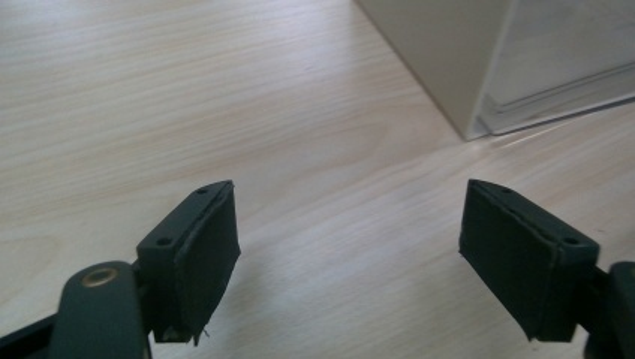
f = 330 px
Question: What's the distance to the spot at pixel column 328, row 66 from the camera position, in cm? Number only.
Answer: 17.1

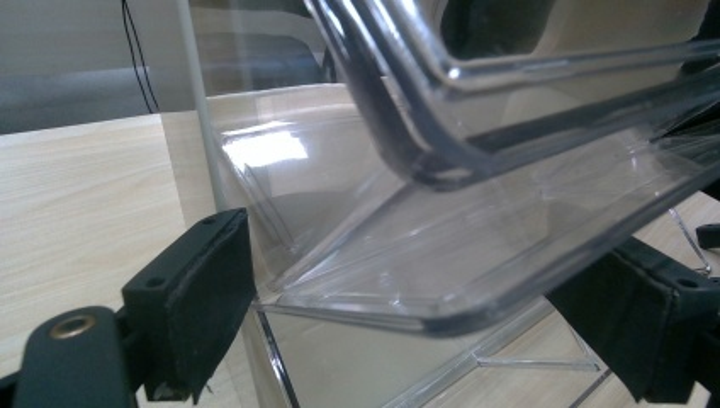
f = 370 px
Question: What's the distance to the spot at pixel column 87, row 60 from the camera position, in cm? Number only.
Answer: 119.9

